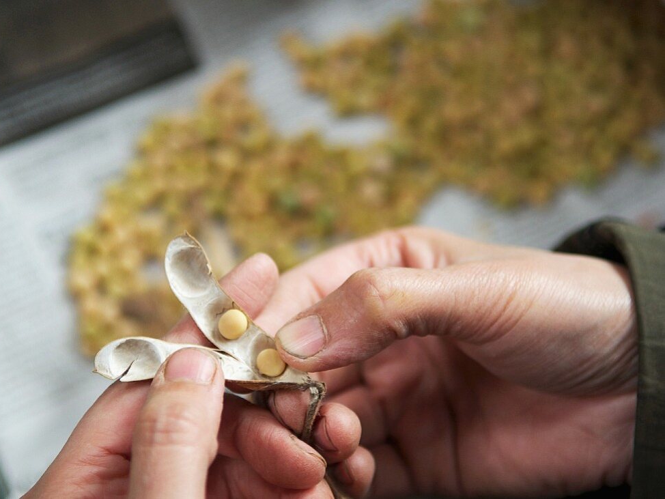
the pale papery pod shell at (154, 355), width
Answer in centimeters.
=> Somewhere near 1.0 cm.
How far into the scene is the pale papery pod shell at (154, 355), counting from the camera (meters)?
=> Depth: 0.246 m.
